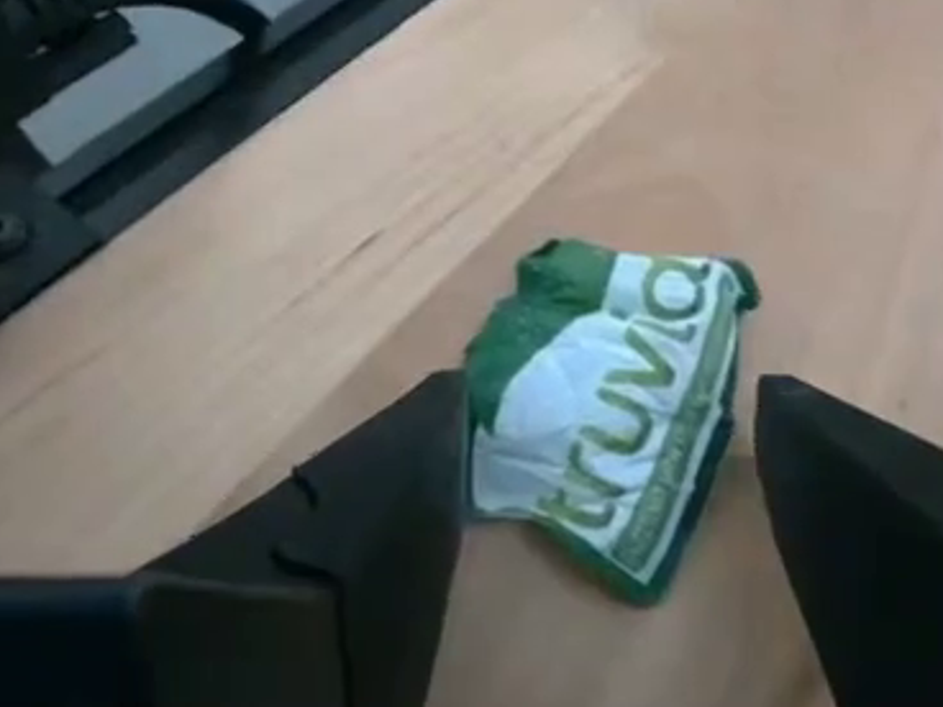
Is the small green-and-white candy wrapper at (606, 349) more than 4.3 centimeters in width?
no

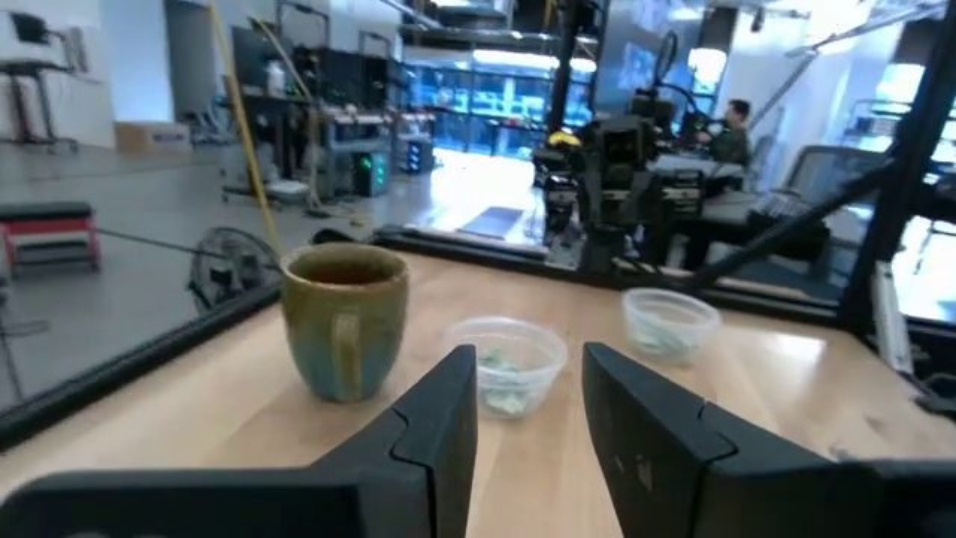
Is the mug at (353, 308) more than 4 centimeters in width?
yes

